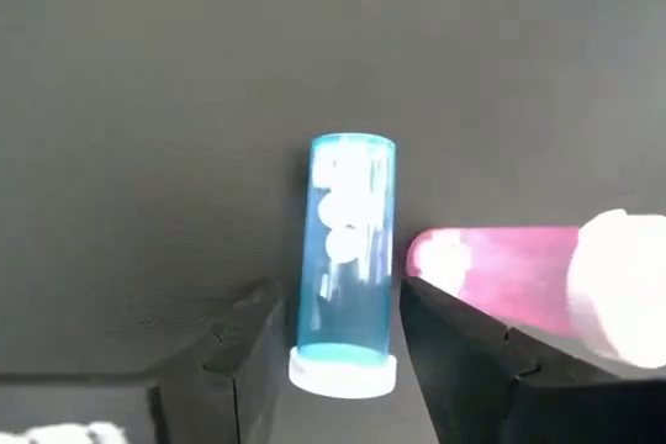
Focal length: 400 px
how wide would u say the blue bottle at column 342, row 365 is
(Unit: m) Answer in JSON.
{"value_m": 0.021}

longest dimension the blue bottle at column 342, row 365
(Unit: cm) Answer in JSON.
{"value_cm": 6.1}

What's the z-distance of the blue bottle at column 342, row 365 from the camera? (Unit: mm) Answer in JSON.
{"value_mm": 87}

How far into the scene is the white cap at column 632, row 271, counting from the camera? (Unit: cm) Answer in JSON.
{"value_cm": 7.2}

